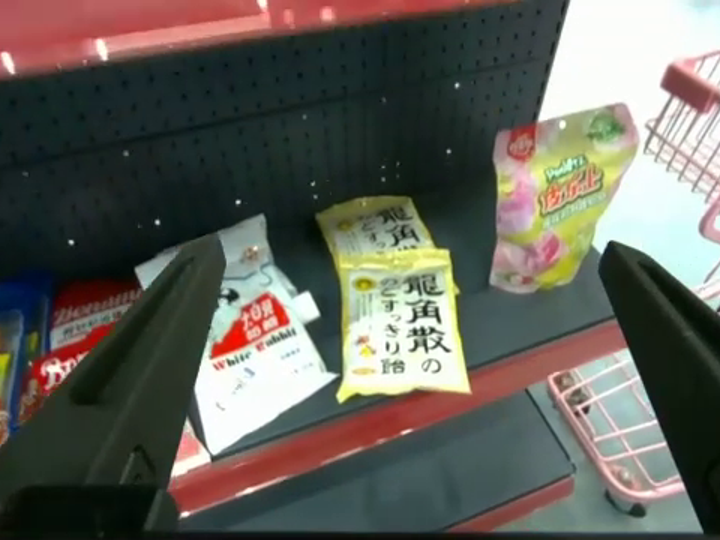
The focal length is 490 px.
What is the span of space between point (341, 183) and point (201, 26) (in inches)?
18.50

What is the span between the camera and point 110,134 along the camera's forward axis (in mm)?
507

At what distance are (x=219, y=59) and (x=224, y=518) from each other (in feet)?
2.203

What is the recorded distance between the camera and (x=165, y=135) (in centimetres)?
52.8

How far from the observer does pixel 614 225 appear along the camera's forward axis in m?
1.403

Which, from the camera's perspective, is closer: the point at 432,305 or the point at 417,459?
the point at 432,305

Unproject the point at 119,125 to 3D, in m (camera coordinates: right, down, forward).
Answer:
(-0.242, -0.145, 0.505)

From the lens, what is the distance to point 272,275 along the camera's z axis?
538mm

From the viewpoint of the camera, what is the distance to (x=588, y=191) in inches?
20.28

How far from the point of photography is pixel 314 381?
0.489m

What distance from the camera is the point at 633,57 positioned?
2377 millimetres

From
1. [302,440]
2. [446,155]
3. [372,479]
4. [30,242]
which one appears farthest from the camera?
[372,479]

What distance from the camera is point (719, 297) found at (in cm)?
103.0

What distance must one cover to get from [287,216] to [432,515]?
20.59 inches

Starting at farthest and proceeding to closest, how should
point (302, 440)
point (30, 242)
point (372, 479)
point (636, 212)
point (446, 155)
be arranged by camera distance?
point (636, 212) → point (372, 479) → point (446, 155) → point (30, 242) → point (302, 440)

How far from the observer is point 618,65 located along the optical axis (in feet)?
7.610

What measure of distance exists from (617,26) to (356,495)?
2.768m

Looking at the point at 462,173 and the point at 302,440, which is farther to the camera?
the point at 462,173

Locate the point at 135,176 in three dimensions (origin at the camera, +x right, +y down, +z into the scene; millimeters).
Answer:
(-243, -101, 545)

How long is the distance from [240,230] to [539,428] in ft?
2.068

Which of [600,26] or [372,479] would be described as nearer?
[372,479]

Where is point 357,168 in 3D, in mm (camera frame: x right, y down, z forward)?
(-3, -130, 640)

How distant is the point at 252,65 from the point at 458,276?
32.8cm
